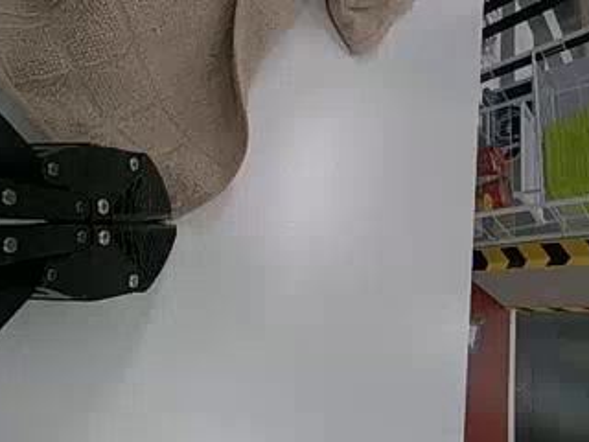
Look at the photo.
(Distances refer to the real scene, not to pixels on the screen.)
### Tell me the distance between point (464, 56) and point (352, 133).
0.335 m.

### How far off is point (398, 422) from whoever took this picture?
0.327 m.

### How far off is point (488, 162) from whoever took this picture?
1.523 m.

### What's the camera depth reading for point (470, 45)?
0.588 m.

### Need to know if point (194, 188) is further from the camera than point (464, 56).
No.

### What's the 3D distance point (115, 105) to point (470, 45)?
0.567 m.

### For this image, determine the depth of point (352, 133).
0.344 m.

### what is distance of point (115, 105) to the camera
0.195 m.

